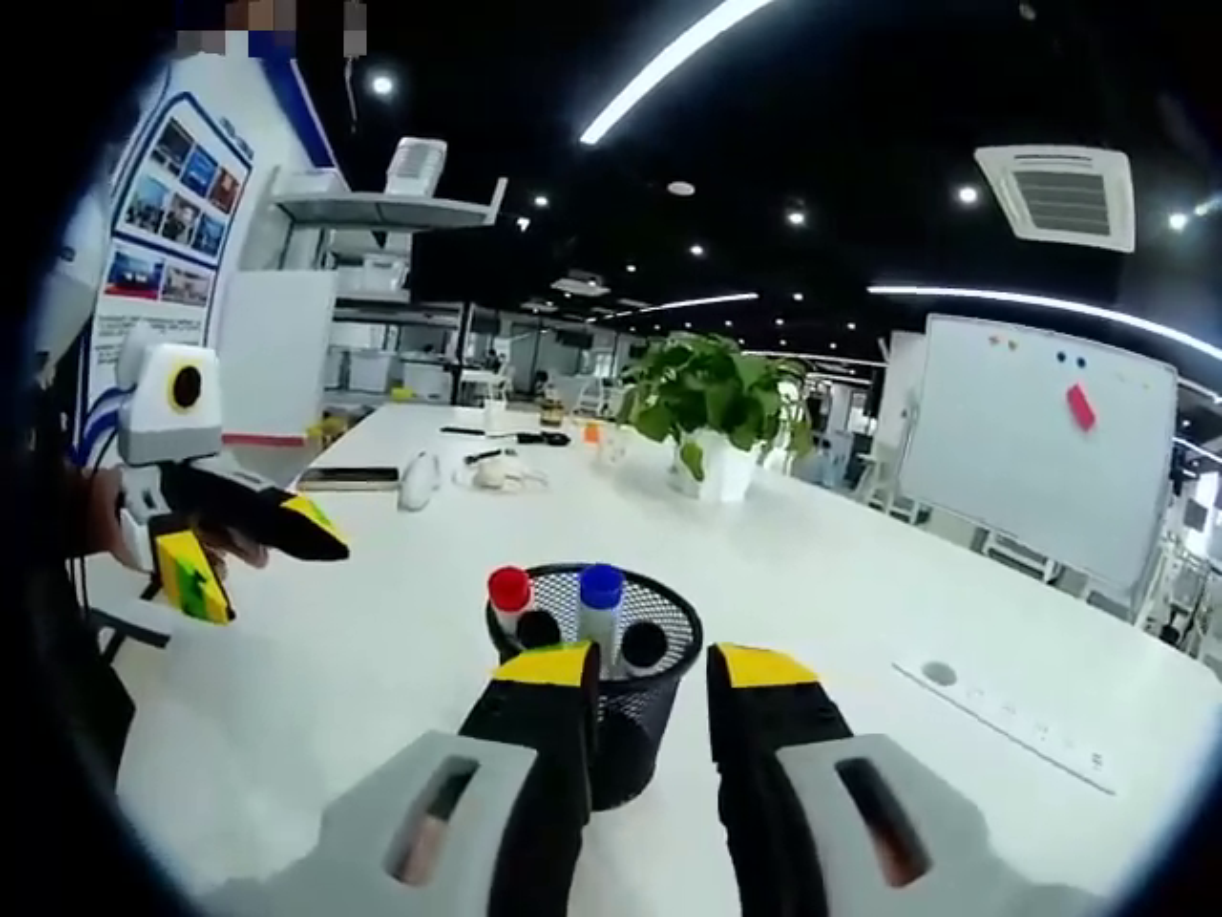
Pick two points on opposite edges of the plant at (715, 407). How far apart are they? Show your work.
Physical size ≈ 33.3 cm
Edges: (621, 407), (804, 407)
Apparent size = 804 - 621 = 183 px
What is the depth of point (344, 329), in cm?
333.7
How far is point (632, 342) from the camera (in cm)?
495.0
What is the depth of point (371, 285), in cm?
174.9
